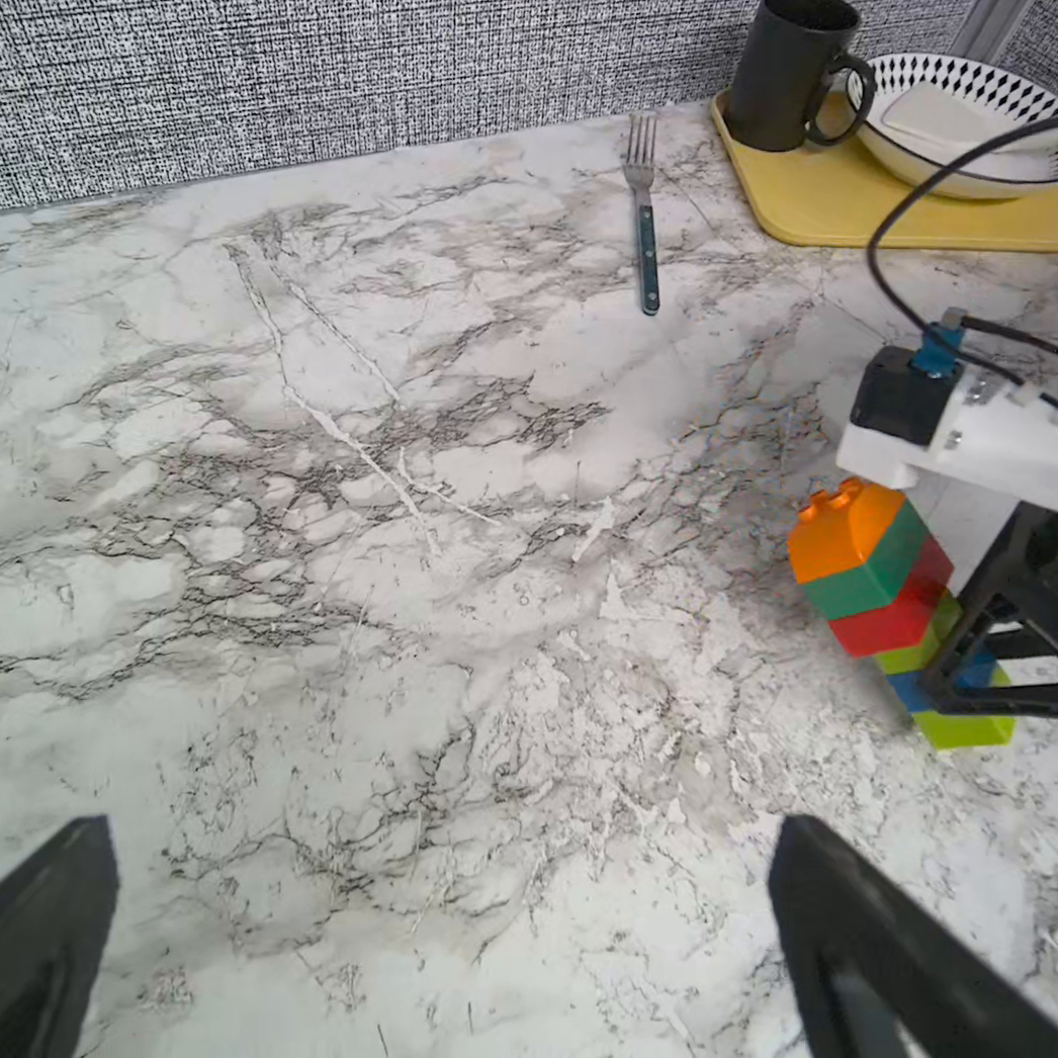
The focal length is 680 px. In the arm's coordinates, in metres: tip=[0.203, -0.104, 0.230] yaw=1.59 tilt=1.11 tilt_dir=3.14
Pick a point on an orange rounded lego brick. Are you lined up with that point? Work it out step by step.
Orange rounded lego brick: at (850, 516)
Where the gripper would land if lowered straight down: (403, 947)
Error right in the image ~ 0.181 m
Error up in the image ~ 0.136 m
Image right, in the arm's axes = (cos(yaw), sin(yaw)) = (cos(1.59), sin(1.59)) = (-0.019, 1.000)
Image up, in the arm's axes = (-sin(yaw), cos(yaw)) = (-1.000, -0.019)
Move = error right * image right + error up * image up = 0.181 * (-0.019, 1.000) + 0.136 * (-1.000, -0.019) = (-0.139, 0.178) m
Goal = tip + move = (0.203, -0.104) + (-0.139, 0.178) = (0.064, 0.074) m
Length of the move = sqrt((-0.139)**2 + 0.178**2) = 0.226 m
Lined up (within 0.02 m)? 0.226 >= 0.02, so no
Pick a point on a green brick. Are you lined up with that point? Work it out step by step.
Green brick: at (850, 592)
Where the gripper would land if lowered straight down: (403, 947)
Error right in the image ~ 0.182 m
Error up in the image ~ 0.113 m
Image right, in the arm's axes = (cos(yaw), sin(yaw)) = (cos(1.59), sin(1.59)) = (-0.019, 1.000)
Image up, in the arm's axes = (-sin(yaw), cos(yaw)) = (-1.000, -0.019)
Move = error right * image right + error up * image up = 0.182 * (-0.019, 1.000) + 0.113 * (-1.000, -0.019) = (-0.116, 0.180) m
Goal = tip + move = (0.203, -0.104) + (-0.116, 0.180) = (0.087, 0.076) m
Length of the move = sqrt((-0.116)**2 + 0.180**2) = 0.214 m
Lined up (within 0.02 m)? 0.214 >= 0.02, so no
